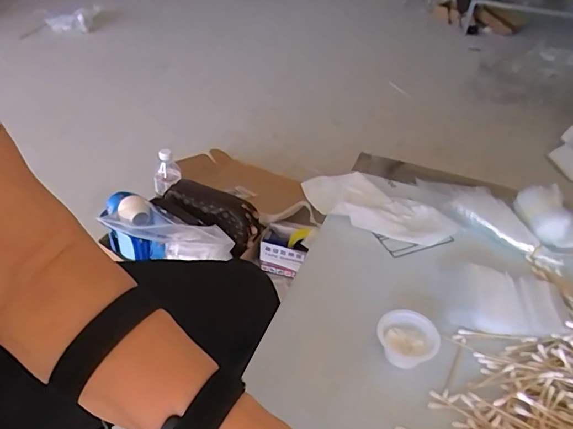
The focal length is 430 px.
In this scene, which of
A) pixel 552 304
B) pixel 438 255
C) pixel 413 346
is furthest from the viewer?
pixel 438 255

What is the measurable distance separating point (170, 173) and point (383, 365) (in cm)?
88.6

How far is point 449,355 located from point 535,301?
11.3 centimetres

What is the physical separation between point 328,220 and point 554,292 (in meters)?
0.262

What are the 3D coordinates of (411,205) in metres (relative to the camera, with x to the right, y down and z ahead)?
(0.164, -0.012, 0.569)

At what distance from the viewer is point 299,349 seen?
23.32 inches

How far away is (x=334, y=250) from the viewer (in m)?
0.575

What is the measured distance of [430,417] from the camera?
1.179 ft

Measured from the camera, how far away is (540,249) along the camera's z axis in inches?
19.78

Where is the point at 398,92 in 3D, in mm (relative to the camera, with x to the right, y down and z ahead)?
(515, -563, 2001)

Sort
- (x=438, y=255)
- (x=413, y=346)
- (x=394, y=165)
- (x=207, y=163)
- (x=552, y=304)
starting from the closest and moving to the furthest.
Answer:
(x=413, y=346) → (x=552, y=304) → (x=438, y=255) → (x=394, y=165) → (x=207, y=163)

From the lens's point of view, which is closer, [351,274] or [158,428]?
[158,428]

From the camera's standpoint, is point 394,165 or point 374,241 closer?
point 374,241

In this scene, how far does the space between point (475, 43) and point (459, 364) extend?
2554 millimetres

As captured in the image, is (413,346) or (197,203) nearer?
(413,346)

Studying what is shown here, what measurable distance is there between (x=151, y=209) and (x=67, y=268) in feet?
2.407

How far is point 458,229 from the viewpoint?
1.777 ft

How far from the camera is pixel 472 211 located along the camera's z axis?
0.547m

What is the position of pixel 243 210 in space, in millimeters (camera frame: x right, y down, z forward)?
(-104, -9, 1039)

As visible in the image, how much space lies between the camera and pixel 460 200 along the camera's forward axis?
564mm

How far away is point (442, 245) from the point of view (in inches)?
20.69

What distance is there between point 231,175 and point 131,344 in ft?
3.892

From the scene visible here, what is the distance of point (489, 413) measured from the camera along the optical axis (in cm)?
35.6
